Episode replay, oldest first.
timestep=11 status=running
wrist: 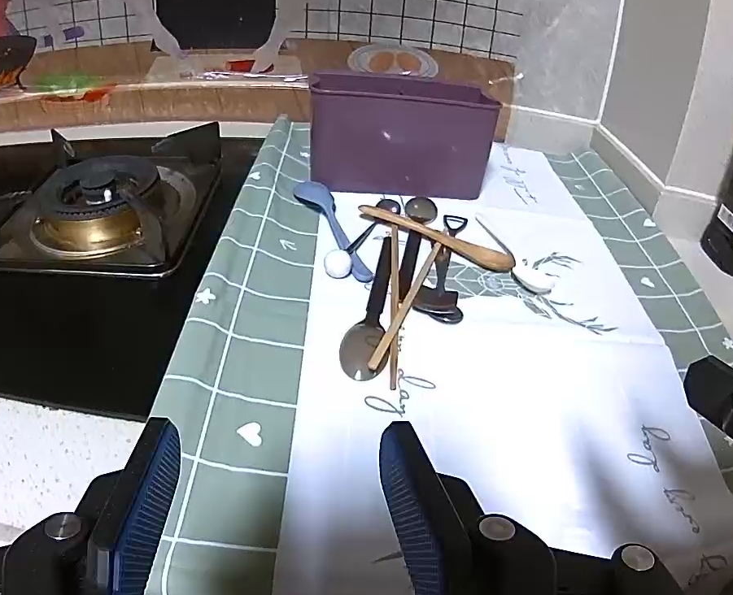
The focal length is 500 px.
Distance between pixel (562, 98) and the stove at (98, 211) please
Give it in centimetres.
61.3 centimeters

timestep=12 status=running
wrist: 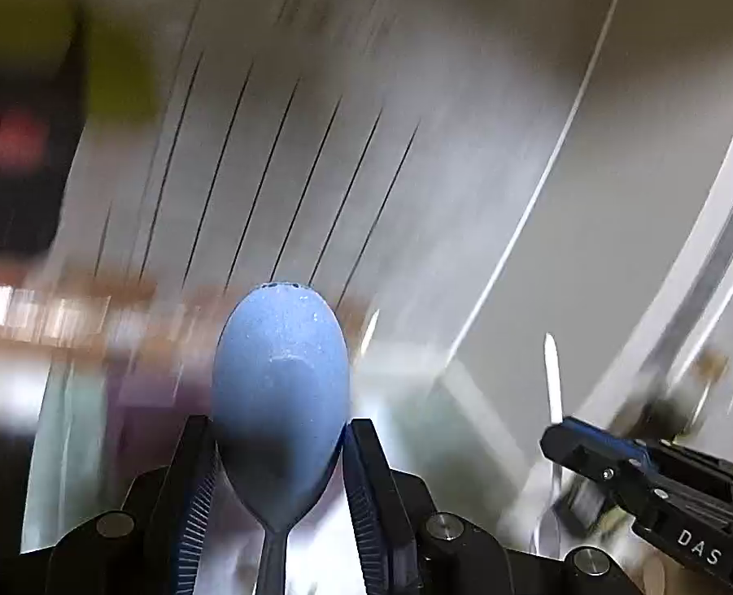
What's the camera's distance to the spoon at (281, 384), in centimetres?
10.2 centimeters

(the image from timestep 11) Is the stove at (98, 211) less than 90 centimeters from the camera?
Yep

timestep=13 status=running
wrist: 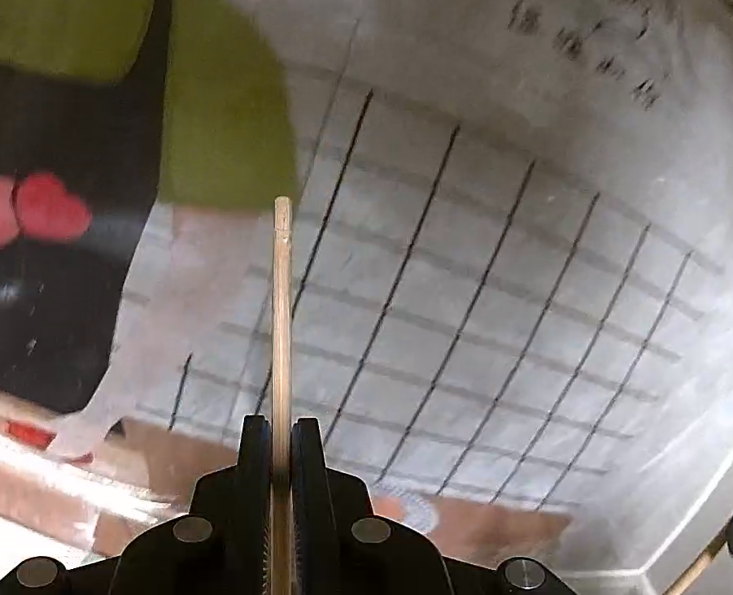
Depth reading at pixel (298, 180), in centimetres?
20.9 centimeters

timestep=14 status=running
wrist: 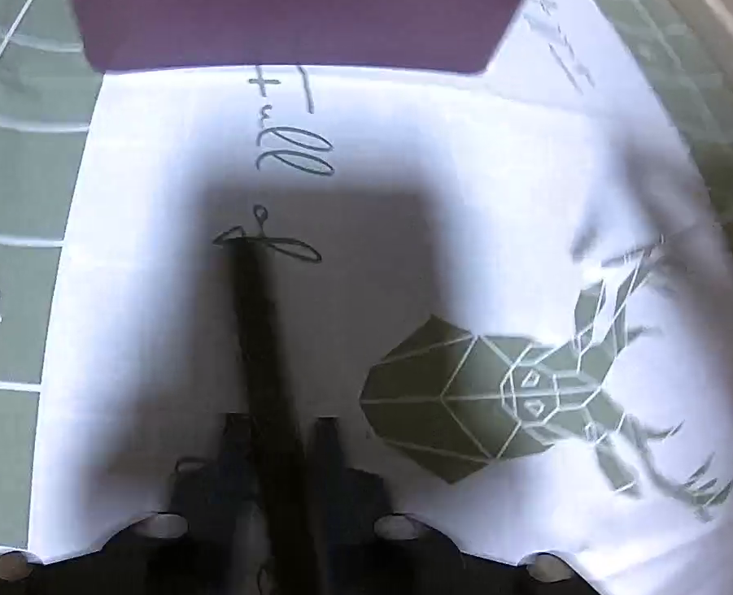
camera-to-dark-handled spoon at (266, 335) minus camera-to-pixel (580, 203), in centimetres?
-5.5 centimeters

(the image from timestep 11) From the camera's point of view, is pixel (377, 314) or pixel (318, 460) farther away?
Pixel (377, 314)

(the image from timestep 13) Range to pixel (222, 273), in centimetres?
22.0 centimeters

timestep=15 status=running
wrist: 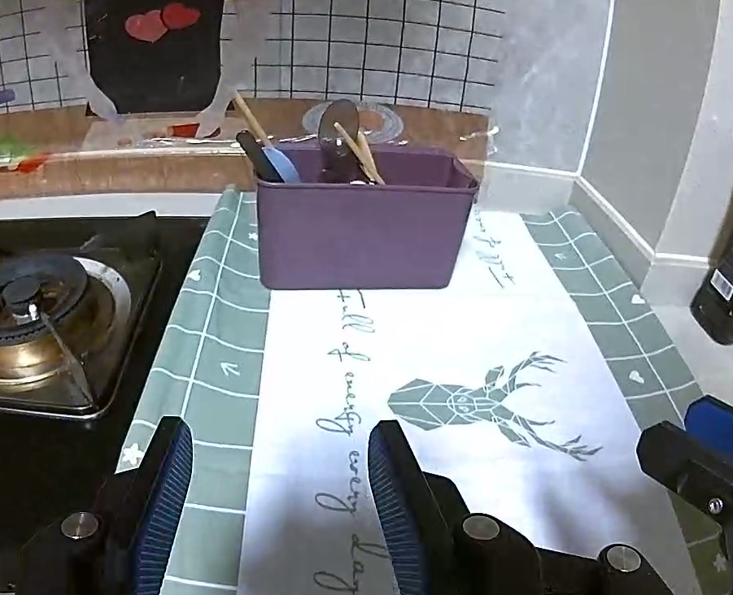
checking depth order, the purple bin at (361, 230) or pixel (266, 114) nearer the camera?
The purple bin at (361, 230)

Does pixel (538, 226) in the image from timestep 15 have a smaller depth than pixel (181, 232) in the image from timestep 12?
Nope

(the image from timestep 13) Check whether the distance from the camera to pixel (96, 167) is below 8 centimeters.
Nope

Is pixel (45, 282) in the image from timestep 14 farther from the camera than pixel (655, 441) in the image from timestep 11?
Nope

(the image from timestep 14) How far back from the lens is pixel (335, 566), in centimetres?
7.6 centimeters

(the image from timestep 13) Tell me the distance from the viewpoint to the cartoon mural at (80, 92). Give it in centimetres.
18.0 centimeters

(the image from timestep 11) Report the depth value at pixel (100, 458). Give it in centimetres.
23.9 centimeters

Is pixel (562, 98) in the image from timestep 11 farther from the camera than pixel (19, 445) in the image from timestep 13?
Yep

